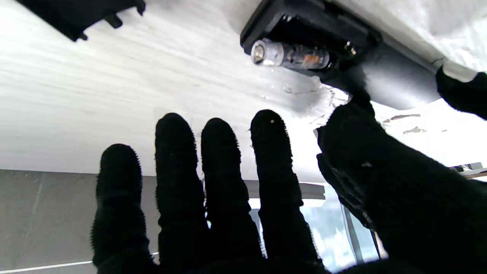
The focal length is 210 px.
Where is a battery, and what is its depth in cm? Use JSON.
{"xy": [272, 53], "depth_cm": 9.2}
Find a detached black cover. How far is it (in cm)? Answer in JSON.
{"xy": [70, 14], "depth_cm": 7.9}
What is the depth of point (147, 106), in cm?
15.9
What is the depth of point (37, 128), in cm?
18.1
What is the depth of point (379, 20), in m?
0.097
